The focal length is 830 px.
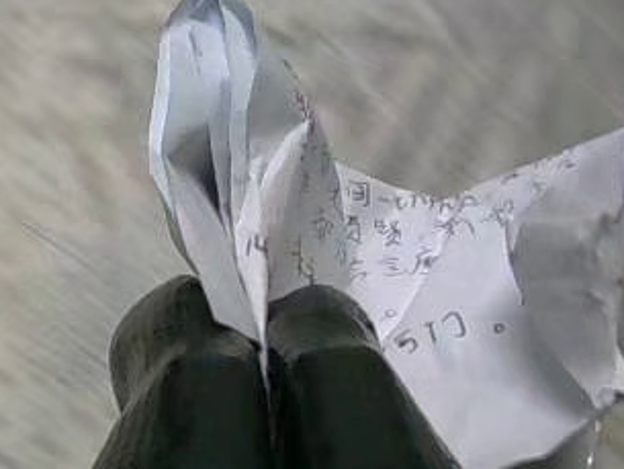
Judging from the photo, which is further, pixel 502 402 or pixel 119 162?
pixel 119 162

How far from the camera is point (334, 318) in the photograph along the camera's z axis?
8.8 cm

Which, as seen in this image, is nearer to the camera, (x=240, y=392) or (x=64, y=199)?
(x=240, y=392)

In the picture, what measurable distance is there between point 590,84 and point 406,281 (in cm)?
44.8

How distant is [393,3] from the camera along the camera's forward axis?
536 millimetres

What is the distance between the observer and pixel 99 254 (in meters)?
0.30

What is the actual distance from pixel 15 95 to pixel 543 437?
291 mm

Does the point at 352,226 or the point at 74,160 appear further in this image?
the point at 74,160

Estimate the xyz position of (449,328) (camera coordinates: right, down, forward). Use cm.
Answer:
(2.0, 1.4, 12.9)

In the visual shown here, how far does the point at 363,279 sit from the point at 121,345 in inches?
1.87

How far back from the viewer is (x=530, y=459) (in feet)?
0.38

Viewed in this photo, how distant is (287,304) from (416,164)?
1.088 ft

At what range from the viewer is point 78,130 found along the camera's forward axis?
0.34 metres

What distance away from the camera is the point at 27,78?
358 mm

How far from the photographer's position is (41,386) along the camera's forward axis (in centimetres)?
25.1

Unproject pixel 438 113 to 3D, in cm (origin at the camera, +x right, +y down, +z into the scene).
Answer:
(6.4, -6.2, 45.9)

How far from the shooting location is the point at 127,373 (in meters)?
0.09
